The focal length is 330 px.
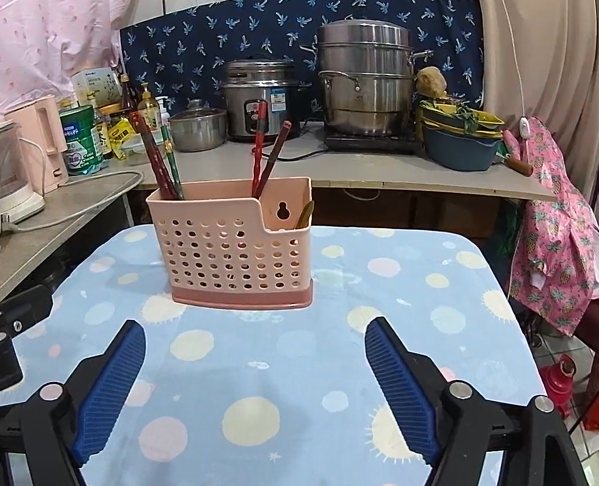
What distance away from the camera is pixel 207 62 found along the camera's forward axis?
3.620 ft

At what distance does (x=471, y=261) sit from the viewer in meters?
0.47

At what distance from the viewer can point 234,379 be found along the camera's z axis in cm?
30.5

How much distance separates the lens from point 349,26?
0.71 m

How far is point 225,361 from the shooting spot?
0.33 metres

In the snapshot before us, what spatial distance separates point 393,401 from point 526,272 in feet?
3.17

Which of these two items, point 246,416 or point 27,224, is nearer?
point 246,416

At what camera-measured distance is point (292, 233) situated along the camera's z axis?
35.1 centimetres

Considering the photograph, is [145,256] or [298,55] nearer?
[145,256]

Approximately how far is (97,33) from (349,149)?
1031 mm

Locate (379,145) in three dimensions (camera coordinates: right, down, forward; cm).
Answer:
(22.5, -26.5, 85.5)

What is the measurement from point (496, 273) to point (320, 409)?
2.893ft

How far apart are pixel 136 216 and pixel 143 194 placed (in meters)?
0.07

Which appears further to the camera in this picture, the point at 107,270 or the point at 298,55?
the point at 298,55

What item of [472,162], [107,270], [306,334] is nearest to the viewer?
[306,334]

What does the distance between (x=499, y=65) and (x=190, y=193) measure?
3.694 ft

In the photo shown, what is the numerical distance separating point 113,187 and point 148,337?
42.9 centimetres

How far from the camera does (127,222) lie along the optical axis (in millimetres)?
755

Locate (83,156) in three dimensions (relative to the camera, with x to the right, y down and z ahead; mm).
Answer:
(-625, -257, 780)

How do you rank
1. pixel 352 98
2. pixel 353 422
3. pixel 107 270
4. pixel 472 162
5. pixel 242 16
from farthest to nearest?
1. pixel 242 16
2. pixel 352 98
3. pixel 472 162
4. pixel 107 270
5. pixel 353 422

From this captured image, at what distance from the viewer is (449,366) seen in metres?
0.30

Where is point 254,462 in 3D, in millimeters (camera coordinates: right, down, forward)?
(-31, 185, 228)

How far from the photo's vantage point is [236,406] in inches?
10.91
